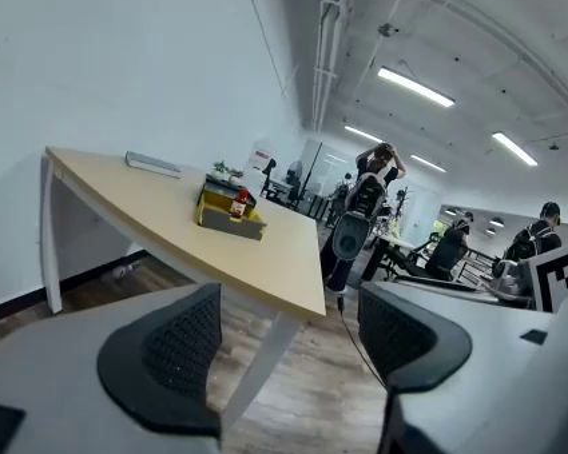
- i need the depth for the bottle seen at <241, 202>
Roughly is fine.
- 2 ft.
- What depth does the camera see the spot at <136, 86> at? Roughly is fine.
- 2 ft.
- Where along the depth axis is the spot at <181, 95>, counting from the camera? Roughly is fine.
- 3 ft.
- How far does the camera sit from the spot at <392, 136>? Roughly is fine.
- 15 ft.
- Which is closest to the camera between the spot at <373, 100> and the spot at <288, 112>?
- The spot at <288, 112>.
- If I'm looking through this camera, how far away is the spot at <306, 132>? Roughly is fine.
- 17 ft.
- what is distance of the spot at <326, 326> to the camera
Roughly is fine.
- 5 ft.
